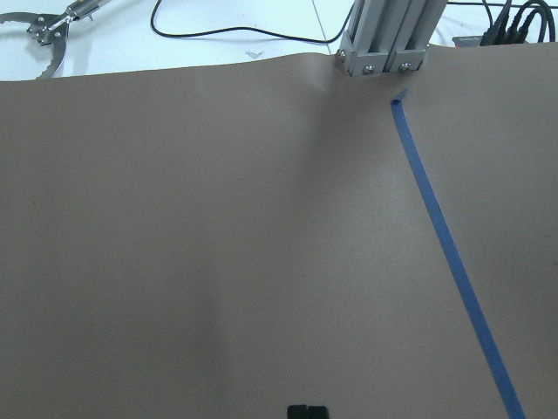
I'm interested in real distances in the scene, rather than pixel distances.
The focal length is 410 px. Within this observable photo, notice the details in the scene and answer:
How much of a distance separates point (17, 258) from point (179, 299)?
10.8cm

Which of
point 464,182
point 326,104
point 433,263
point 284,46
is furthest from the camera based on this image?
point 284,46

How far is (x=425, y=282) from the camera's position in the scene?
0.904 feet

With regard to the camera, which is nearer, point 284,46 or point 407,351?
point 407,351

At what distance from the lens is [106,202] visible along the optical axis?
0.28 meters

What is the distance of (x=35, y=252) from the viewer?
0.26 metres

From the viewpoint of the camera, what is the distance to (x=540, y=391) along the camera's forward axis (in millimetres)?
249

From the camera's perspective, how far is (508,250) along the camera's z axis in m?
0.29

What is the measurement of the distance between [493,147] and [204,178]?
0.24 m

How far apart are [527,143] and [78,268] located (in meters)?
0.36

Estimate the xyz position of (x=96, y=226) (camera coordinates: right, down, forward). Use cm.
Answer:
(-12.4, 1.0, 27.5)

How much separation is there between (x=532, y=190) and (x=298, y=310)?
0.21 metres

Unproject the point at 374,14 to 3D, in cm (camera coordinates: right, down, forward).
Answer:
(7.0, -14.6, 30.0)

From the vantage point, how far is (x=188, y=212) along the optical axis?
28.5 centimetres

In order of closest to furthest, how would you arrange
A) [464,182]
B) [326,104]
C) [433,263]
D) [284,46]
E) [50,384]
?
[50,384]
[433,263]
[464,182]
[326,104]
[284,46]

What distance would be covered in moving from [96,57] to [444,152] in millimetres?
408

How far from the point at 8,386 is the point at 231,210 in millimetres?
167

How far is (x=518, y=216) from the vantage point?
30.5 centimetres

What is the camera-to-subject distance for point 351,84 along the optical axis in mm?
351

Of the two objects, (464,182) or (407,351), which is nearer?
(407,351)

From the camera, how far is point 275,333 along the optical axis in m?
0.25

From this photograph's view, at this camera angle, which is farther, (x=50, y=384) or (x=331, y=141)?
(x=331, y=141)

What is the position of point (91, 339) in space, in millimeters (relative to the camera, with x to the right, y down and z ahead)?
(-113, 76, 243)
